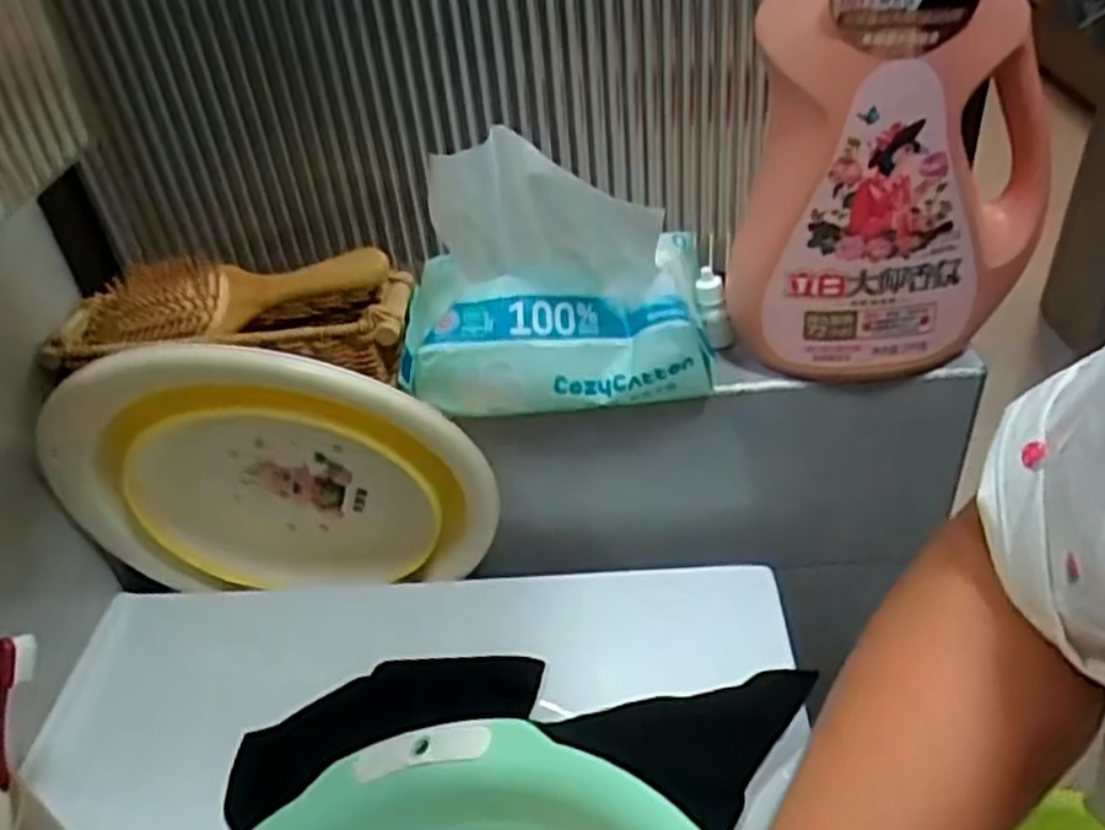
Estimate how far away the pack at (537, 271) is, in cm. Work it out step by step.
Endpoints: (399, 367), (712, 367)
Actual size ~ 20.0 cm
Size in the image = 712 - 399 = 313 px
Focal length ~ 890 px
Depth = focal length * actual size / size in the image = 890 * 20.0 / 313 = 56.9 cm
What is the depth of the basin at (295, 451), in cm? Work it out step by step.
Endpoints: (40, 466), (491, 466)
Actual size ~ 30.4 cm
Size in the image = 491 - 40 = 451 px
Depth = focal length * actual size / size in the image = 890 * 30.4 / 451 = 60.0 cm
